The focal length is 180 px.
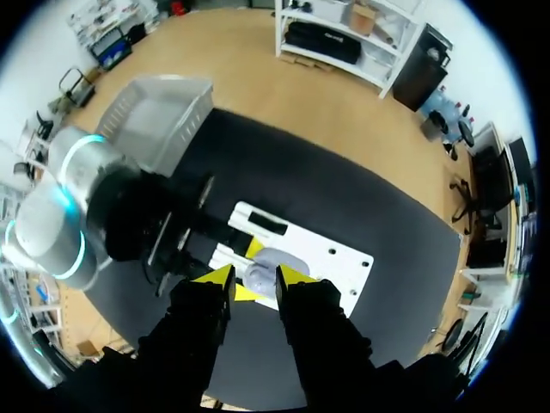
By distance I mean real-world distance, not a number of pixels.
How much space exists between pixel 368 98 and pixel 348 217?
1613 mm

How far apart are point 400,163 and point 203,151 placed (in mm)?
1473

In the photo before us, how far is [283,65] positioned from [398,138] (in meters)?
1.272

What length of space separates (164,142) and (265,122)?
0.990 m

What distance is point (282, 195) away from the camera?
1.148 ft

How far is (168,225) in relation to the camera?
151mm

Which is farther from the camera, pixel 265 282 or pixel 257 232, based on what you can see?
pixel 257 232

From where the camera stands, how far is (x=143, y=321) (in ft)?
0.938

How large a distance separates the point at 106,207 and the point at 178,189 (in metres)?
0.291

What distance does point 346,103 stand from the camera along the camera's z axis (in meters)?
1.287

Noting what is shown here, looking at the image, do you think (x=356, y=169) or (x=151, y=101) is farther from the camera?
(x=151, y=101)

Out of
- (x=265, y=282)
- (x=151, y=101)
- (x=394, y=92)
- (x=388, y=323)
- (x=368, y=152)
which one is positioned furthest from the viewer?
(x=394, y=92)

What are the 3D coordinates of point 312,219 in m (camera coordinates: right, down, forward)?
(0.094, 0.036, 0.338)

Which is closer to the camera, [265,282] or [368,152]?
[265,282]

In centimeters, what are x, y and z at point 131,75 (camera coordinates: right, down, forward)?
(-183.0, -175.5, 156.5)

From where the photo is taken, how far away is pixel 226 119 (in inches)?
15.58

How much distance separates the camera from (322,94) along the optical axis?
1.312m

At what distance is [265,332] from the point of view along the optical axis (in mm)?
288

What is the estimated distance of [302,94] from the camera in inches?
51.71

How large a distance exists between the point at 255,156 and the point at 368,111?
1.475 metres

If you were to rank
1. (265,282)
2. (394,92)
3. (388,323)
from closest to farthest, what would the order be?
(265,282) → (388,323) → (394,92)

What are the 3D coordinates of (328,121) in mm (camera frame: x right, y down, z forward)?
(503, -610, 1243)

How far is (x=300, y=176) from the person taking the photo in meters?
0.358
